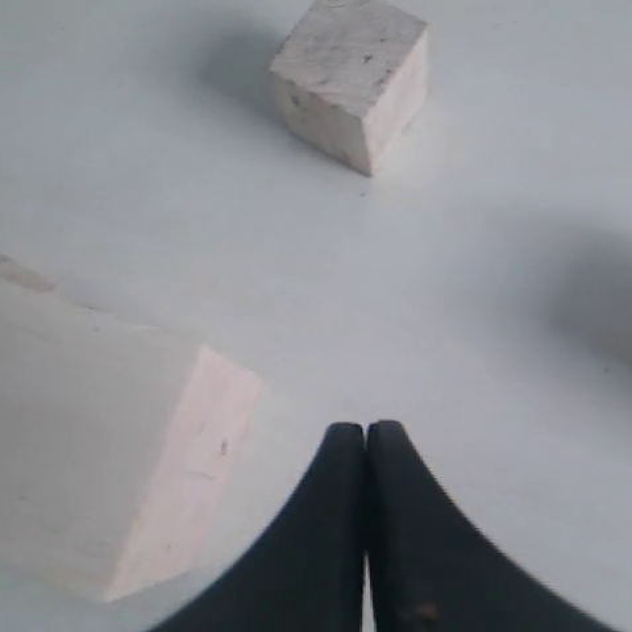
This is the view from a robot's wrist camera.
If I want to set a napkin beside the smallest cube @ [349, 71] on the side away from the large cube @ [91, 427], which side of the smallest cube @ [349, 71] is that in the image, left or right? Right
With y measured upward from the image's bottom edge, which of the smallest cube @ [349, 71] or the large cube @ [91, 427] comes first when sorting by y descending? The smallest cube
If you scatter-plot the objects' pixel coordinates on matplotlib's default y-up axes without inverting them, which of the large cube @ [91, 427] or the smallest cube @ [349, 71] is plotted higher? The large cube
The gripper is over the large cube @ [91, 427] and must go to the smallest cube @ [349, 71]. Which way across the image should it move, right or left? Right
